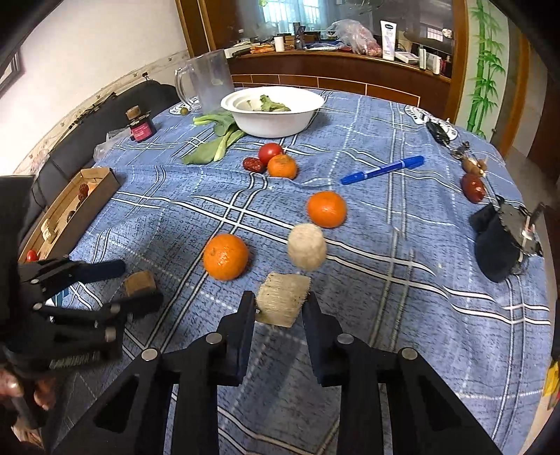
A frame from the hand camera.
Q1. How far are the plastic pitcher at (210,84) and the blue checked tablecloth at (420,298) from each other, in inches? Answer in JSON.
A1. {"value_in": 17.7}

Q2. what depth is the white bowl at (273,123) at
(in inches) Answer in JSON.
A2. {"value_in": 9.8}

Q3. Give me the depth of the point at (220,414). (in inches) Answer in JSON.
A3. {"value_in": 4.1}

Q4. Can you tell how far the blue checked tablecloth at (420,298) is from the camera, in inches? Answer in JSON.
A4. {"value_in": 5.1}

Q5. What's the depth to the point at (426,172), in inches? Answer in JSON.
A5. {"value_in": 8.4}

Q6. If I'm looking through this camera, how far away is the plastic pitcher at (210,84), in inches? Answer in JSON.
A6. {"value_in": 12.3}

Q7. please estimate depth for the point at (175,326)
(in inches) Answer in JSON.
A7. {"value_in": 5.8}

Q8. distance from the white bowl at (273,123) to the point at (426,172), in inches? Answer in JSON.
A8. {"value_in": 8.2}

